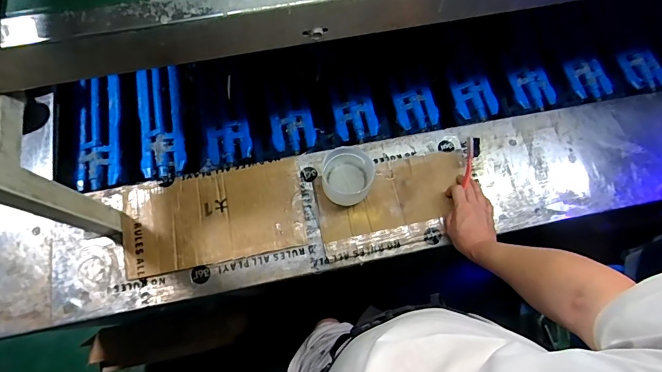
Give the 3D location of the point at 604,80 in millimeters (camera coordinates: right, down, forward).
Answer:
(640, -246, 878)

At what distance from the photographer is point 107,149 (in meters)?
0.848

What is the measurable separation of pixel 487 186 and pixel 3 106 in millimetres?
774

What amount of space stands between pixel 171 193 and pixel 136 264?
14.0 cm

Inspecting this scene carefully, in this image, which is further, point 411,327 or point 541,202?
point 541,202

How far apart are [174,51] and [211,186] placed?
1.069 ft

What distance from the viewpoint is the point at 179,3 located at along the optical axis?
443 mm

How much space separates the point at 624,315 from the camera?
0.323 meters

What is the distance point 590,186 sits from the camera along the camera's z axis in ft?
2.515

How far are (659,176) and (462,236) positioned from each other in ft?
1.603

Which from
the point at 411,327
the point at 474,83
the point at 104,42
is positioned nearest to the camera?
the point at 411,327

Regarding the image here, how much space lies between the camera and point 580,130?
805 mm

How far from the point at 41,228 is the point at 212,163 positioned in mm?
324

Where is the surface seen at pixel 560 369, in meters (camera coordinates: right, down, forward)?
(0.148, 0.118, 0.248)

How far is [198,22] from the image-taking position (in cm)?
44.5

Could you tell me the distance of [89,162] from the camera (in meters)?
0.831

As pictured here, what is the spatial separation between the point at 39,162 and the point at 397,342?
0.786m

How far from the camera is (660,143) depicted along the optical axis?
802 mm

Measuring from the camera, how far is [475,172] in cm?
77.4

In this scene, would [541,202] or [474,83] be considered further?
[474,83]

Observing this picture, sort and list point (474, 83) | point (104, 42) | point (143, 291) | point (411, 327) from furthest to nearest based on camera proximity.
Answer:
1. point (474, 83)
2. point (143, 291)
3. point (104, 42)
4. point (411, 327)

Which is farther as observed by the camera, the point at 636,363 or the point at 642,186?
the point at 642,186

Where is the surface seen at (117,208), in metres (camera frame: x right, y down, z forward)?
(-0.404, 0.042, 0.755)
